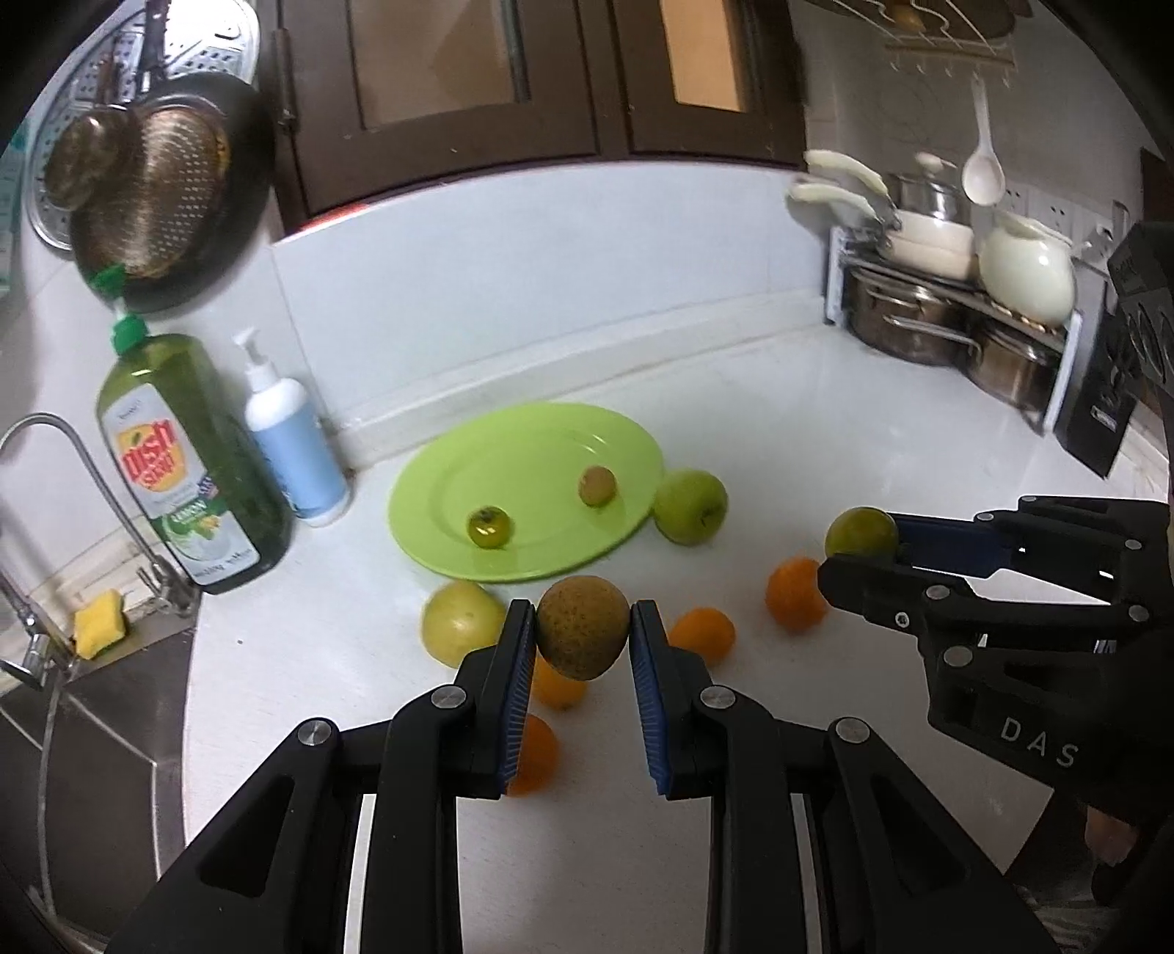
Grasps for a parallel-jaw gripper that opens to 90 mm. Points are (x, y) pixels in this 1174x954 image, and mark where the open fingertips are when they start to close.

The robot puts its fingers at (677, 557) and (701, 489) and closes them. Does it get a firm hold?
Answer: Yes

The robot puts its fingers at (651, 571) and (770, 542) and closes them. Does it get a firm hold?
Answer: No

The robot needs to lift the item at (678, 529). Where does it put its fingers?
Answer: [[631, 520], [749, 517]]

